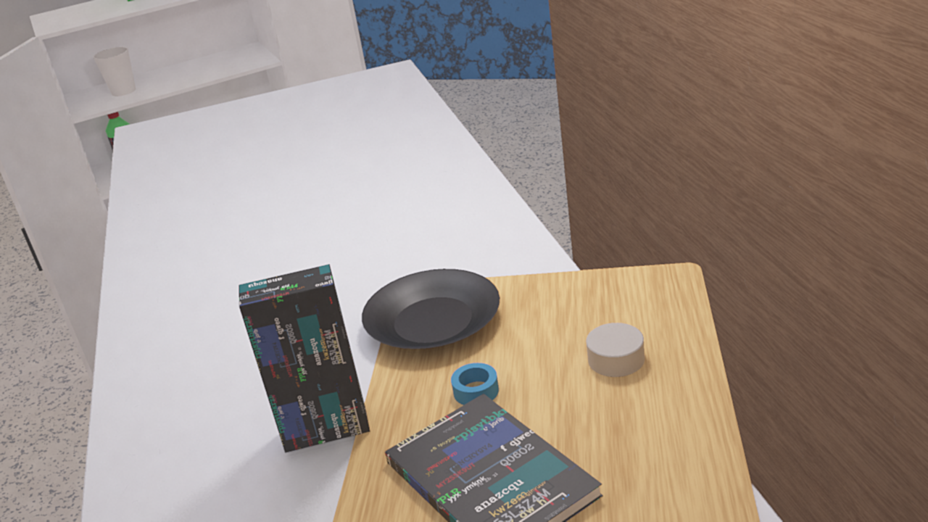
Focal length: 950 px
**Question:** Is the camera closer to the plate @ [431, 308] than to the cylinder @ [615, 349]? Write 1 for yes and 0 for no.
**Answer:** 0

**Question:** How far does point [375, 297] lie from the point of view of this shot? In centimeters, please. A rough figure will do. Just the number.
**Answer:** 113

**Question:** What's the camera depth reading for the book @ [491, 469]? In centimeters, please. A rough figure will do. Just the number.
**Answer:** 87

